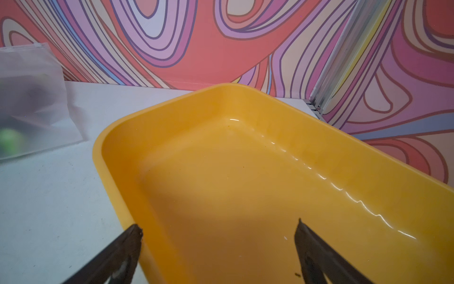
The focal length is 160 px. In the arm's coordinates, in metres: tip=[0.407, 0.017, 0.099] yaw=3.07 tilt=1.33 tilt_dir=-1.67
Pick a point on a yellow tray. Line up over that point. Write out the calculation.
Yellow tray: at (218, 165)
Going straight down, the gripper lands at: (209, 272)
Gap right in the picture ~ 0.006 m
Gap up in the picture ~ 0.120 m
Picture right, in the arm's axes = (cos(yaw), sin(yaw)) = (cos(3.07), sin(3.07)) = (-0.997, 0.072)
Picture up, in the arm's axes = (-sin(yaw), cos(yaw)) = (-0.072, -0.997)
Move = gap right * picture right + gap up * picture up = 0.006 * (-0.997, 0.072) + 0.120 * (-0.072, -0.997) = (-0.015, -0.119) m
Goal = tip + move = (0.407, 0.017) + (-0.015, -0.119) = (0.392, -0.102) m
Length of the move = sqrt((-0.015)**2 + (-0.119)**2) = 0.120 m
Lined up before the move (within 0.02 m)? 0.120 >= 0.02, so no
